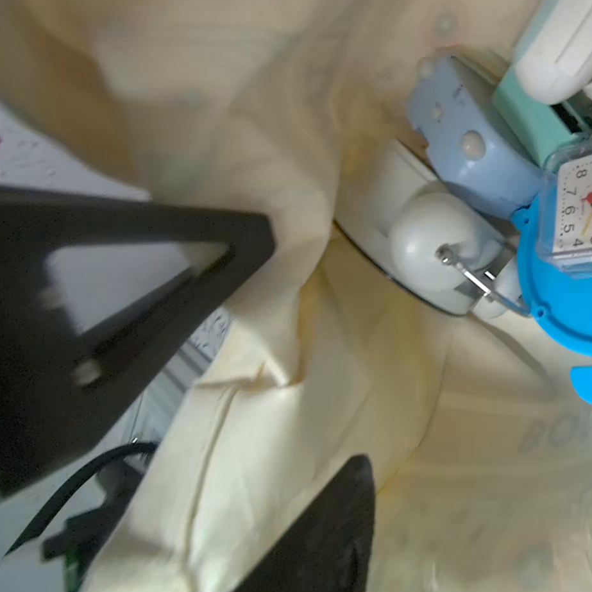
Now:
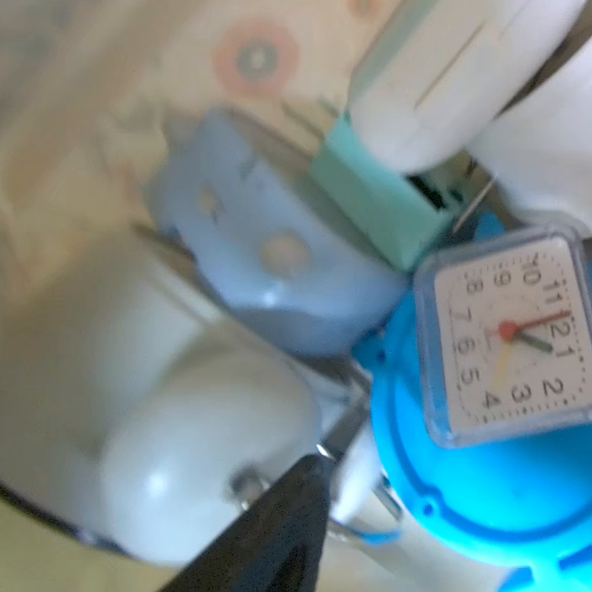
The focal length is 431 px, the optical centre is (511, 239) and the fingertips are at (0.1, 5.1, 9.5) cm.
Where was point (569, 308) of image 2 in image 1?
out of view
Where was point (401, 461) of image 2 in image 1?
[530, 284]
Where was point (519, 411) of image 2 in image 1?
out of view
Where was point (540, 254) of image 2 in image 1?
out of view
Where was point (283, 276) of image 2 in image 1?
[471, 158]
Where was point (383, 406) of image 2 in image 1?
[524, 250]
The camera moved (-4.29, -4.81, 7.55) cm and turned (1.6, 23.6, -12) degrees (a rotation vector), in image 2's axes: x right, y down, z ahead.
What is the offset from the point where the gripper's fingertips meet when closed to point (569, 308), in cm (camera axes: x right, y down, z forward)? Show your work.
Same point in image 1: out of view, so can't triangulate
Depth by eye ≈ 14.2 cm
Right of the camera ≈ 1.9 cm
Down from the camera ≈ 2.1 cm
From the fingertips = (right, down, depth) − fingertips = (1.9, 2.1, 14.2) − (0.1, 5.1, 9.5) = (1.8, -3.0, 4.7) cm
Between the fingers? no
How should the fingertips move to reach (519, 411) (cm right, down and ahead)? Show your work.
Same point in image 1: out of view, so can't triangulate
Depth by eye ≈ 13.7 cm
Right of the camera ≈ 0.2 cm
Down from the camera ≈ 5.1 cm
From the fingertips = (right, down, depth) − fingertips = (0.2, 5.1, 13.7) − (0.1, 5.1, 9.5) = (0.1, 0.0, 4.2) cm
Between the fingers? no
